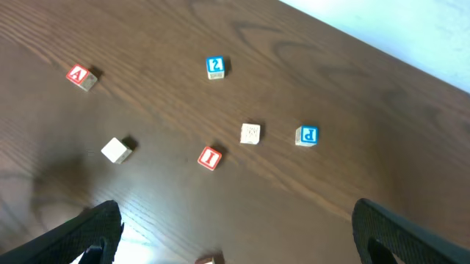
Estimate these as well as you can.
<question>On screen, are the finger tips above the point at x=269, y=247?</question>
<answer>Yes.</answer>
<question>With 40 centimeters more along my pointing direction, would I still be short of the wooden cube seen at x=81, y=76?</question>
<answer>No.</answer>
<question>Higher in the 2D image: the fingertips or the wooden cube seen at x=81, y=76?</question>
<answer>The wooden cube seen at x=81, y=76.</answer>
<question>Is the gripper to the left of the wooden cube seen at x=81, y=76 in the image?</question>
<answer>No.</answer>
